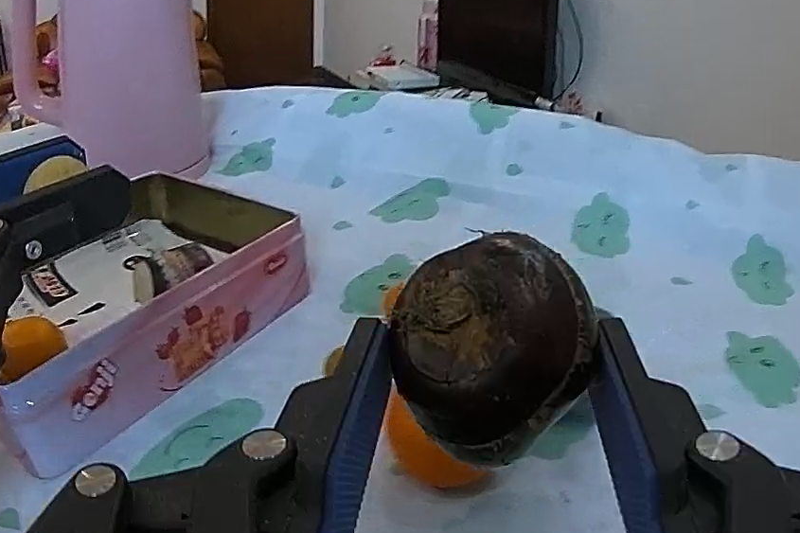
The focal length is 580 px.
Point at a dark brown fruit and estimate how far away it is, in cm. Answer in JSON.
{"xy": [492, 346], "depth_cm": 10.1}
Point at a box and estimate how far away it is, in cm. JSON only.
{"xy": [166, 346], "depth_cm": 22.6}
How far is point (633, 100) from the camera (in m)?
1.734
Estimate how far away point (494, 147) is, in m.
0.475
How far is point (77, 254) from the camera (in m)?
0.318
